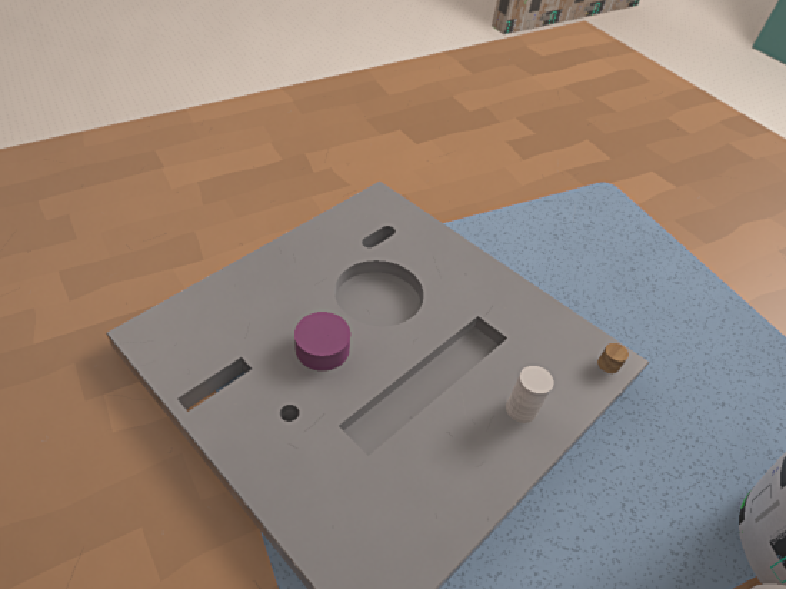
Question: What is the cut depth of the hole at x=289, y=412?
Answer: 1.0 cm.

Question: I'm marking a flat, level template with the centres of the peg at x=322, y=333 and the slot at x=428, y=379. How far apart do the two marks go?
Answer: 5.4 cm.

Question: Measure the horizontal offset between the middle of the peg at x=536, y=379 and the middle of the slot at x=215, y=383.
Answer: 14.4 cm.

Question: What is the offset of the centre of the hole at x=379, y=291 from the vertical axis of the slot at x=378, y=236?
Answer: 4.4 cm.

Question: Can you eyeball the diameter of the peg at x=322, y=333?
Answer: 2.7 cm.

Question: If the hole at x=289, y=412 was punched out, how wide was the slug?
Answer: 0.9 cm.

